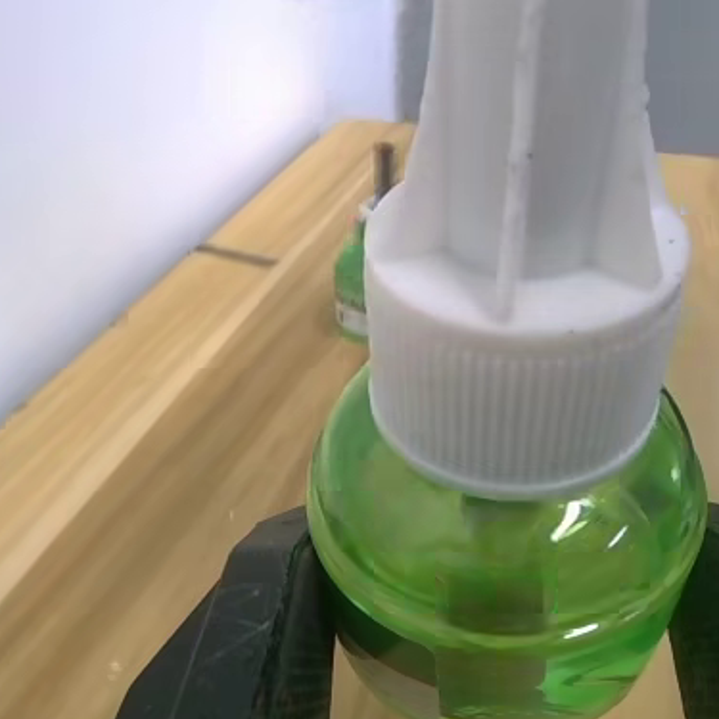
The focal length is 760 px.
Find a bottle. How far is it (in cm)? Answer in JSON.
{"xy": [509, 503], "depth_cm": 6.7}
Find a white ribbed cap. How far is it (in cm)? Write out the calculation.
Location: (532, 250)
Opposite edges: (367, 250), (689, 250)
Span in pixels = 689 - 367 = 322 px
Actual span ≈ 2.6 cm
Depth = focal length · actual span / span in pixels = 760 · 2.6 / 322 = 6.1 cm
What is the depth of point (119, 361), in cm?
31.5
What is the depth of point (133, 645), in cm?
20.3
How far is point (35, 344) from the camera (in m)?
0.31
